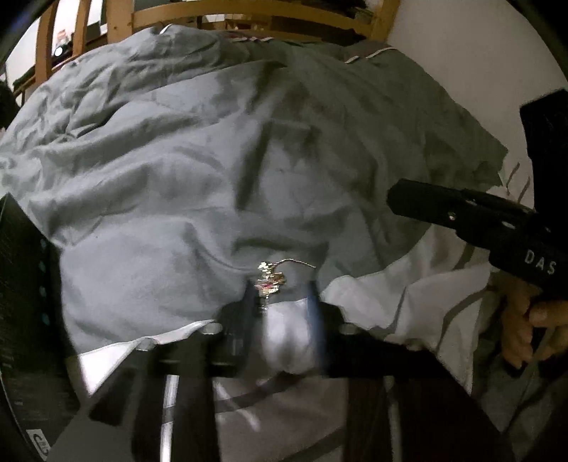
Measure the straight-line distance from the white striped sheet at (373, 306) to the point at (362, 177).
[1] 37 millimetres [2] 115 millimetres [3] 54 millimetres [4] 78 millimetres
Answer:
2
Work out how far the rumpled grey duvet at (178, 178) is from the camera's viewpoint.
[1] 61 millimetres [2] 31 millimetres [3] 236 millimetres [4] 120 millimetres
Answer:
4
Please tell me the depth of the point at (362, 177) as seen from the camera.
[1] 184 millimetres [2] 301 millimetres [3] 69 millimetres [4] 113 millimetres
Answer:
1
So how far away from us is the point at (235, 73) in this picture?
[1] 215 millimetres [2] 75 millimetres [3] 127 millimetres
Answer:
1
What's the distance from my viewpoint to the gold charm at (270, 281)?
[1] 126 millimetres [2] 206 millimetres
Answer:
1
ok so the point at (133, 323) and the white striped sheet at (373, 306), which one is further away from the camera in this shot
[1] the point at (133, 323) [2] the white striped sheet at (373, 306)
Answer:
2
